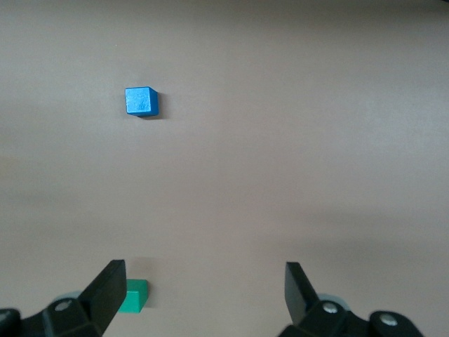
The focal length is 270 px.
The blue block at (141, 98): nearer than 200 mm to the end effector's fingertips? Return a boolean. False
